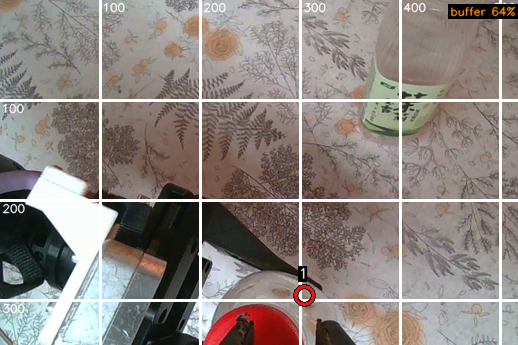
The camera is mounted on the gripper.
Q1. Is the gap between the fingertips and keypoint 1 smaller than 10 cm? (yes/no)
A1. yes

